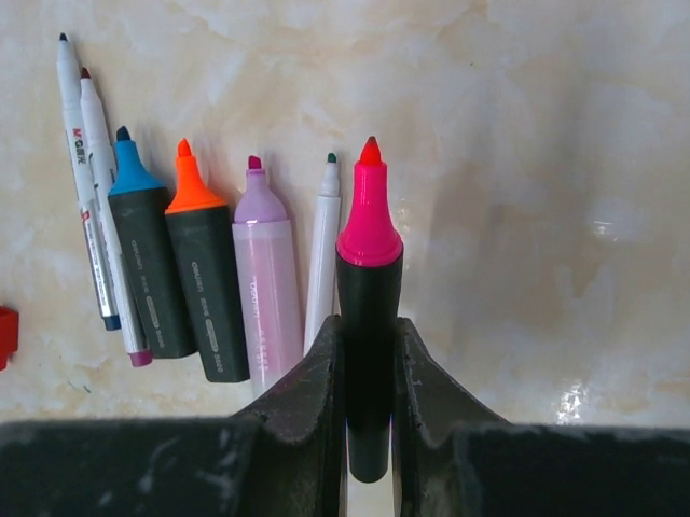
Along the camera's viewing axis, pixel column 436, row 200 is 16.4 centimeters out.
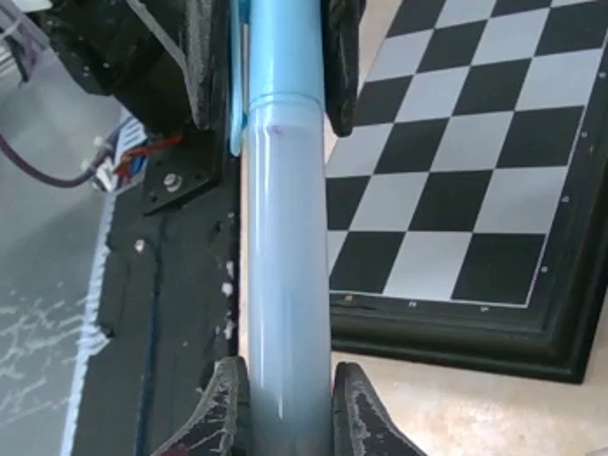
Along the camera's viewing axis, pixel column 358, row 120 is 43.4 centimeters out.
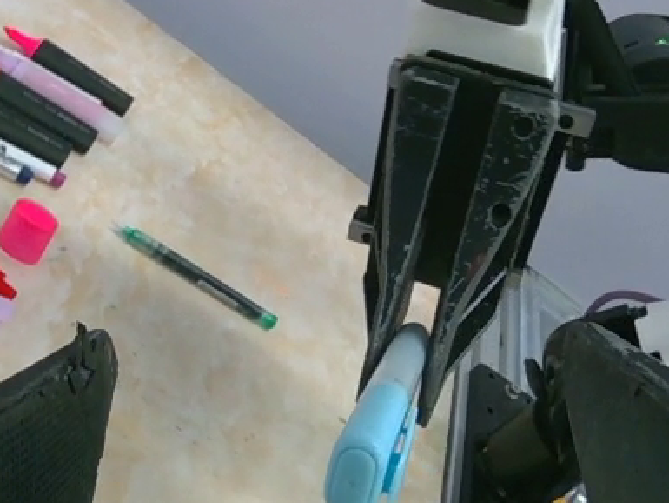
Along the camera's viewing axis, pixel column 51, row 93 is 50.9 centimeters out.
